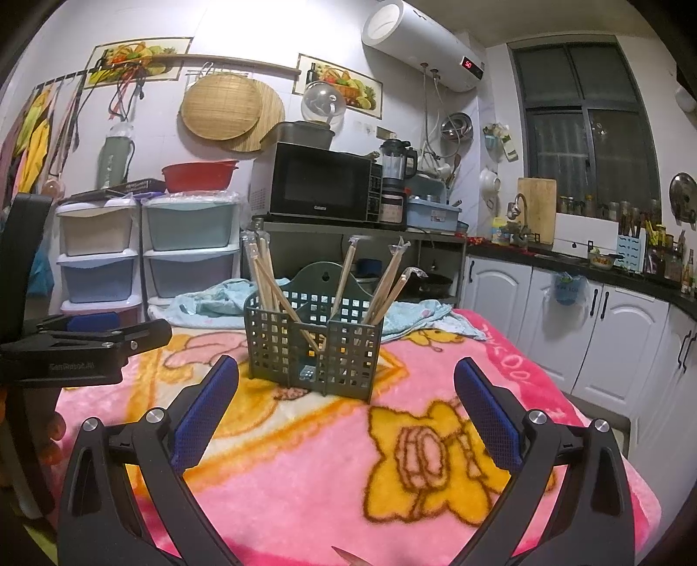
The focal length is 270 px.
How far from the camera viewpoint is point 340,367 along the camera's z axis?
31.7cm

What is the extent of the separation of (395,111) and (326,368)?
1.688 m

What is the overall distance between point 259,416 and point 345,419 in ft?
0.325

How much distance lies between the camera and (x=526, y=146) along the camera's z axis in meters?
1.494

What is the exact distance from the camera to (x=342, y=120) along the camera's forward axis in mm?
1273

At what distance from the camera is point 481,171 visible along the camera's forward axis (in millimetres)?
1574

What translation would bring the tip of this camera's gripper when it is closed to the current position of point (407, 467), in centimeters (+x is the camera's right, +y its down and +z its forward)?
(5.8, 13.8, 8.0)

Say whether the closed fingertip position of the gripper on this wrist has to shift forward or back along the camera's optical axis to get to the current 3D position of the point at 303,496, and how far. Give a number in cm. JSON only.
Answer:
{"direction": "forward", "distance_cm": 4.1}

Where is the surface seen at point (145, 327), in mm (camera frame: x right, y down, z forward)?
(-126, 26, 133)

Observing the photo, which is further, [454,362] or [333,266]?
[454,362]

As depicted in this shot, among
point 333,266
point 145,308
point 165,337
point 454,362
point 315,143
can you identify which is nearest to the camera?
point 165,337

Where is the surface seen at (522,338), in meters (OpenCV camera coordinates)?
(0.935, 0.277, 1.180)

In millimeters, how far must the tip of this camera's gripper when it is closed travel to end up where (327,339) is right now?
183

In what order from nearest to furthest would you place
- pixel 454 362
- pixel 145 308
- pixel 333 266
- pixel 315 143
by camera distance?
pixel 333 266, pixel 454 362, pixel 145 308, pixel 315 143

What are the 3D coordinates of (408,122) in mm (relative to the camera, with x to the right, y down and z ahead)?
(413, -1078, 1501)

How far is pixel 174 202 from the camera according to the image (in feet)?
2.161

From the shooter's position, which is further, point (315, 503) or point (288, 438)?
point (288, 438)

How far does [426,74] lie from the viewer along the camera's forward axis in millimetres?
1323

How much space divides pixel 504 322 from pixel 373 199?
96.5 cm

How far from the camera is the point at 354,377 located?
31.5 cm

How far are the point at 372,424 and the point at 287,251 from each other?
43.04 inches

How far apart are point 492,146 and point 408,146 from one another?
40.00 inches

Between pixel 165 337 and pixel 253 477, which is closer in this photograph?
pixel 165 337

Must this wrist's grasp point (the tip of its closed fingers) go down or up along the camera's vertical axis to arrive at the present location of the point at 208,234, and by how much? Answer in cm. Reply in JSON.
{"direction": "up", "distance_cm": 20.1}

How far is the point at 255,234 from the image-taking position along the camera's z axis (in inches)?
14.06

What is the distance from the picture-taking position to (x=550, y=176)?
145.2 centimetres

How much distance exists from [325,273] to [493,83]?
2400 mm
